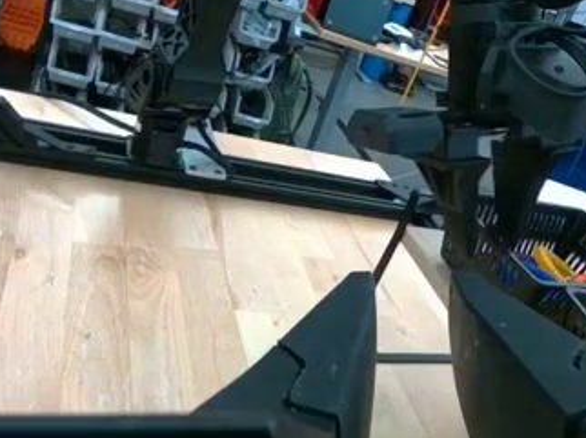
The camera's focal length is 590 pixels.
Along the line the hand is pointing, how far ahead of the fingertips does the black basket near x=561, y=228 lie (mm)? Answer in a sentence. The remaining forward travel before the fingers are even with the black basket near x=561, y=228 is 379 millimetres.
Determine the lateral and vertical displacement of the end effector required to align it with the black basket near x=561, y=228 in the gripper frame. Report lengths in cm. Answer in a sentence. The sideways and vertical offset from the gripper's axis to the black basket near x=561, y=228 is 17.3 centimetres right and 15.5 centimetres down.
